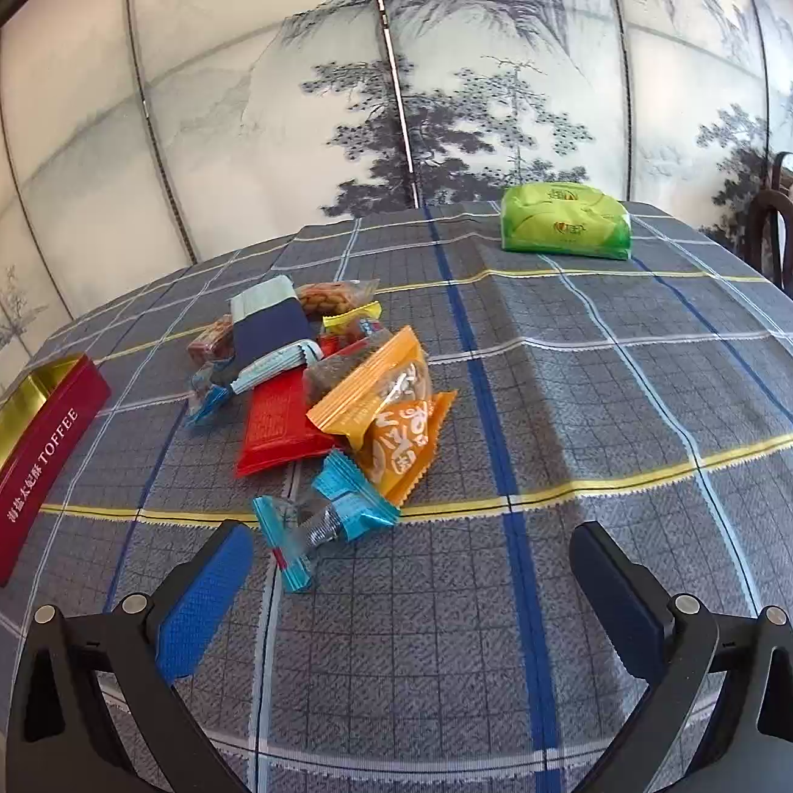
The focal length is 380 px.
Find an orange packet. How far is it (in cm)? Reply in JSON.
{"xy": [396, 452], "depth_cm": 15.7}
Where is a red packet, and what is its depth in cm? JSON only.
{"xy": [281, 433], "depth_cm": 19.2}
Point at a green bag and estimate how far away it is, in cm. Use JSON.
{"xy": [546, 216], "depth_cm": 31.3}
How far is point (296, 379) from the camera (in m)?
0.223
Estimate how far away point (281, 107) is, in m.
0.485
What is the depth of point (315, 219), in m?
0.657
